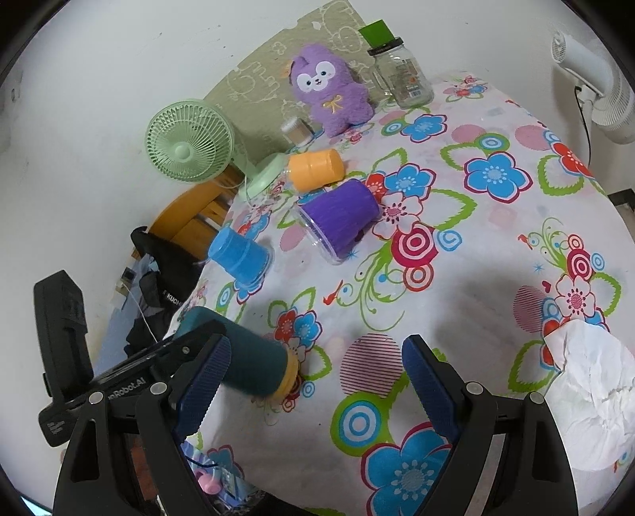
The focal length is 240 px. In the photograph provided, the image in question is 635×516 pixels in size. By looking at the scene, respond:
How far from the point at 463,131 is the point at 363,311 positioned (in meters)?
0.287

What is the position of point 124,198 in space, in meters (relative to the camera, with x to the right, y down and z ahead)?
(-0.858, -0.330, 0.814)

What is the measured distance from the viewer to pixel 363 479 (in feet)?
0.443

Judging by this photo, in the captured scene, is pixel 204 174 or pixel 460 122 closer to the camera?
pixel 460 122

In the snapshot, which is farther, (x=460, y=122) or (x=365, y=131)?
(x=365, y=131)

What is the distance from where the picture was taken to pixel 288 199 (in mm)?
445

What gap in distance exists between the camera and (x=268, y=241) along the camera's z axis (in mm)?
404

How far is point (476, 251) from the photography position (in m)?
0.179

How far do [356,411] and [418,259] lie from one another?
5.70 inches

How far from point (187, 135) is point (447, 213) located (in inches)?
19.40

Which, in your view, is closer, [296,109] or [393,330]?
[393,330]

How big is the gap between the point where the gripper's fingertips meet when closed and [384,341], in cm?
8.9

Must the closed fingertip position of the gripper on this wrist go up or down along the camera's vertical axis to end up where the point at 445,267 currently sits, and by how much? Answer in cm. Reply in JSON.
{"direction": "up", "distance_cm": 4.0}

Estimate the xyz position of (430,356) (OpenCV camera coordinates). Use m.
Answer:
(0.049, 0.036, 0.092)

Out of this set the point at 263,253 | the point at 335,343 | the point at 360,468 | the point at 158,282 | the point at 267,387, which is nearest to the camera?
the point at 360,468

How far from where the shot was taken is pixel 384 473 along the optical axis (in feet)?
0.427

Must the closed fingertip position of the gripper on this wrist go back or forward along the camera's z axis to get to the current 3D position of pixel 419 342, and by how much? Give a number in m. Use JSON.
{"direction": "back", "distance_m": 0.026}

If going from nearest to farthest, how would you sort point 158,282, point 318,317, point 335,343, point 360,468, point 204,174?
1. point 360,468
2. point 335,343
3. point 318,317
4. point 204,174
5. point 158,282

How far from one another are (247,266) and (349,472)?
284 mm

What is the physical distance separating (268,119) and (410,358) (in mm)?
660

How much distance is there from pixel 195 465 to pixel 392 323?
32.6cm

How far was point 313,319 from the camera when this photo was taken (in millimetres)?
256

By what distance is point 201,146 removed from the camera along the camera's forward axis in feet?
1.397

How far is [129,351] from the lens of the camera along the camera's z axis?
0.917 m

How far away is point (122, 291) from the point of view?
3.526 feet

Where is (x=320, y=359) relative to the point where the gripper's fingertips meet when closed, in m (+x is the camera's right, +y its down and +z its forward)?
(0.003, 0.048, 0.094)

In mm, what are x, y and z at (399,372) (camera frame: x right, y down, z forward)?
(65, 79, 172)
